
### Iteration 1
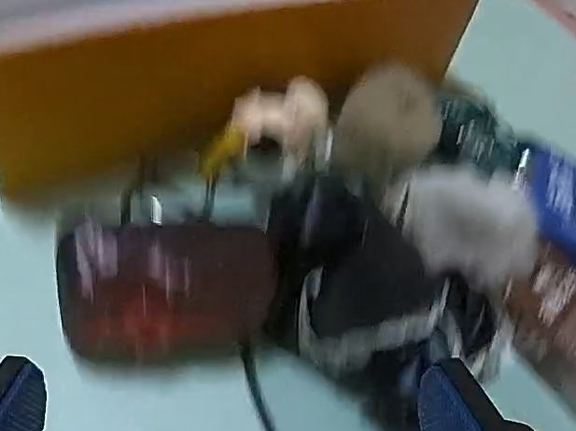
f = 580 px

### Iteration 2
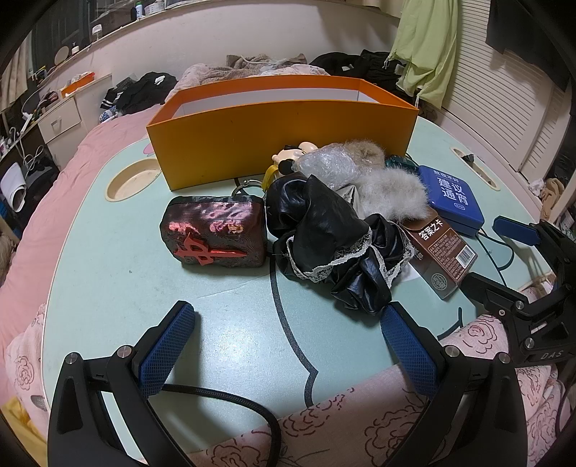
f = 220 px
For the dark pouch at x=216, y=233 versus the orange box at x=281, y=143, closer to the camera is the dark pouch.
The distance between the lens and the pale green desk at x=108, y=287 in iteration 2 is 11.9 centimeters.
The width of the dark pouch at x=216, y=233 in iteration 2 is 3.8 centimeters.
